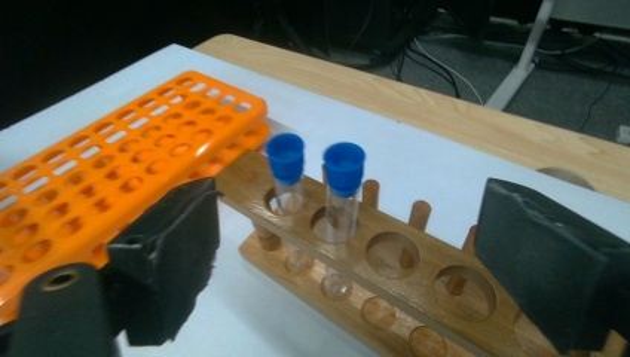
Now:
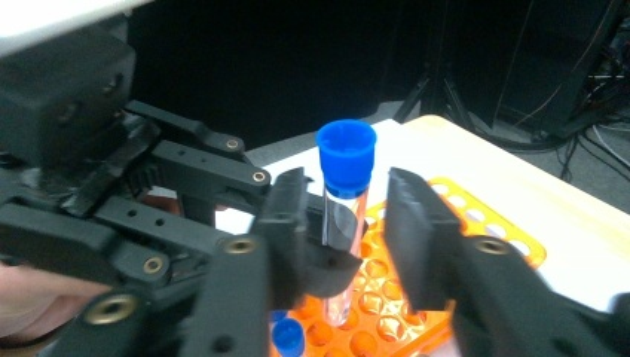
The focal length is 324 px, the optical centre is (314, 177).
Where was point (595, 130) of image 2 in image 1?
[415, 41]
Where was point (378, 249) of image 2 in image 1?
[108, 145]
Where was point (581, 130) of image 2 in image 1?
[405, 43]
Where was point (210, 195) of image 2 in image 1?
out of view
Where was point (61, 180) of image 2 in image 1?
out of view
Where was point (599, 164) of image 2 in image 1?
[422, 69]
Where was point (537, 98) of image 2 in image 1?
[359, 20]
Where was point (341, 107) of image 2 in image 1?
hidden
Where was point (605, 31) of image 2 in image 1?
out of view
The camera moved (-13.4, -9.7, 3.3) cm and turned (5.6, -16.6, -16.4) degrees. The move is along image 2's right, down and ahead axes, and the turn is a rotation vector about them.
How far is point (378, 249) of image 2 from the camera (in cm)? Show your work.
Match in image 1: (108, 145)
Lens distortion: small
Corrected for the turn = (108, 145) rotated by (-5.6, 16.6, 16.4) degrees = (233, 141)
Parallax in x = 233 - 378 = -145 px
Pixels from centre = 233 - 314 = -81 px
Depth = (focal length * move right - pixels from centre * move ahead) / parallax = (324 * (-13.4) - (-81) * 3.3) / (-145) = (-4341.6 - (-267.3)) / (-145) = -4074.3 / (-145) = 28.1 cm
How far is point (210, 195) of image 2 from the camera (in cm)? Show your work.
Match in image 1: out of view, so can't triangulate
Estimated depth ≈ 14.0 cm
